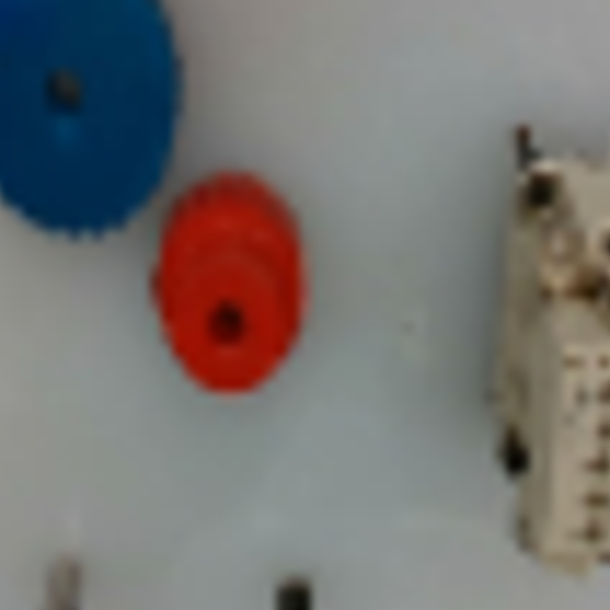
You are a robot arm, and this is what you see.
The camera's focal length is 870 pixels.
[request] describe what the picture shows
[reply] A blurry view of a pale grey surface with a blue gear-like disc at the top left, a red cylindrical gear-like part near it, a beige boxy part on the right and two small bits at the bottom edge.
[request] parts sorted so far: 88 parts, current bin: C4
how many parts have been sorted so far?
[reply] 88 parts have been sorted so far.
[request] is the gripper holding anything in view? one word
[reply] No
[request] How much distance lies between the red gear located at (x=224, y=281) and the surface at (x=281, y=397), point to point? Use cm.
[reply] 7.1
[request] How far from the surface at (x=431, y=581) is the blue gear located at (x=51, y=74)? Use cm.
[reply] 26.7
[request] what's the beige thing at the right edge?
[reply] It's a beige, boxy part with dark slots along it, cut off by the edge of the frame.
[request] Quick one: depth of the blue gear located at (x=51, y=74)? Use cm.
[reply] 27.2
